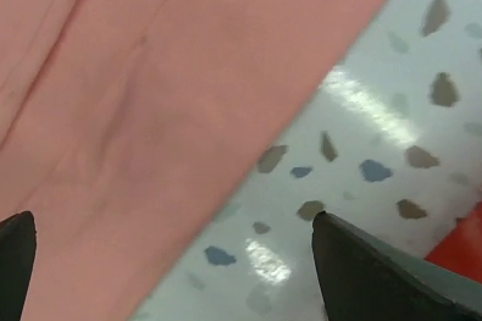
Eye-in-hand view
required lateral move for the pink cloth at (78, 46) - Left
forward fingertip travel left to the pink cloth - 14.2 cm
